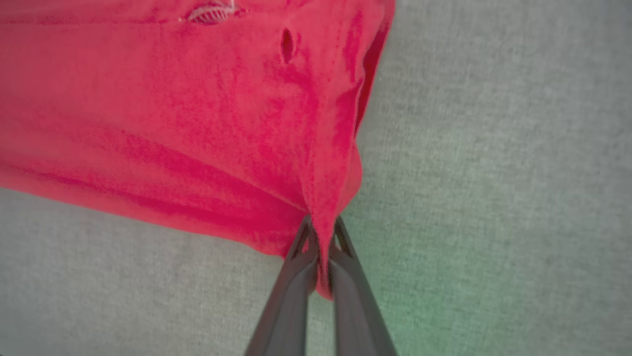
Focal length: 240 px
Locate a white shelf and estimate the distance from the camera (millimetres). This photo doesn't show any white shelf.
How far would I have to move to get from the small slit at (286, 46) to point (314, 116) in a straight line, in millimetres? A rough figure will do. It comes to 28 millimeters.
